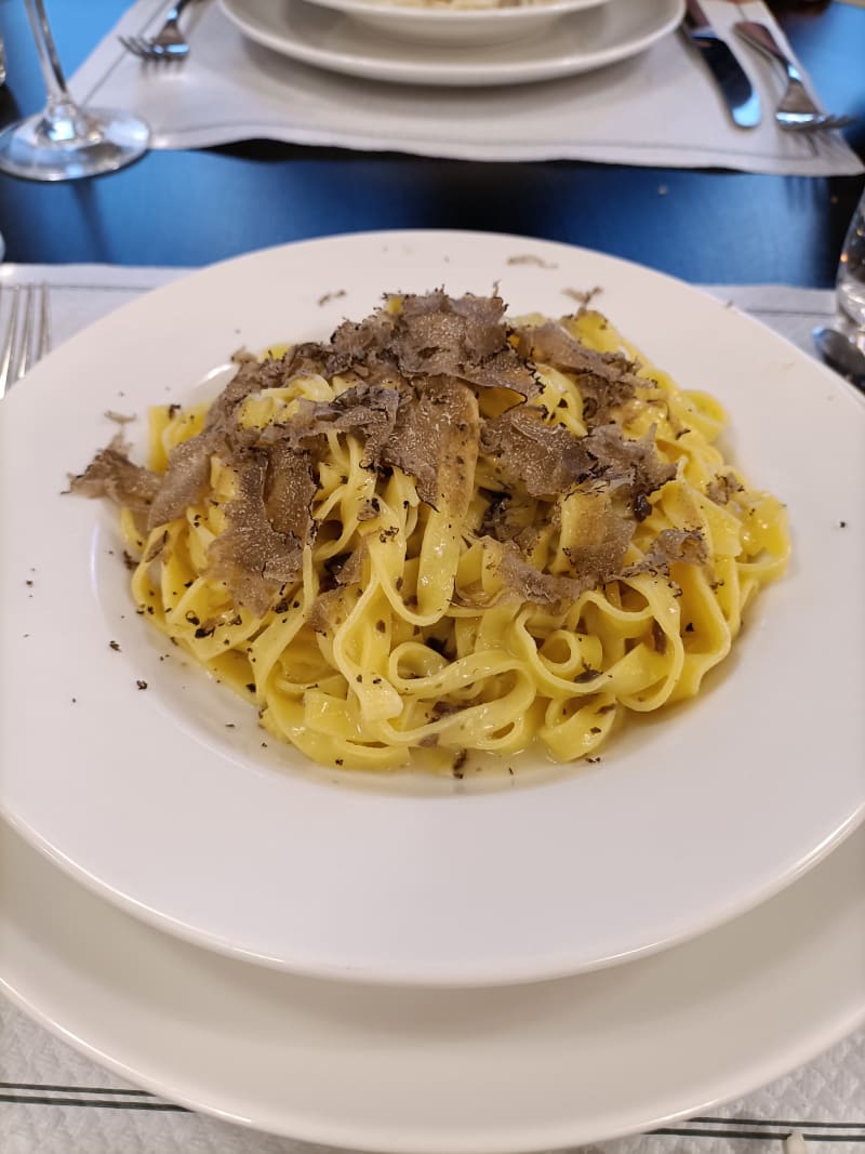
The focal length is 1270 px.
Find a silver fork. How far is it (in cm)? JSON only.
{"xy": [796, 91], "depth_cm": 69.5}
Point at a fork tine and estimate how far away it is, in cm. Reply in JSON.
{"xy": [24, 339], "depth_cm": 52.4}
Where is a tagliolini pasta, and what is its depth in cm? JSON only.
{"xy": [448, 535], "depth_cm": 41.5}
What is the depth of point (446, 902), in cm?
34.1
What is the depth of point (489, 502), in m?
0.44
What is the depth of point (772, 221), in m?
0.62
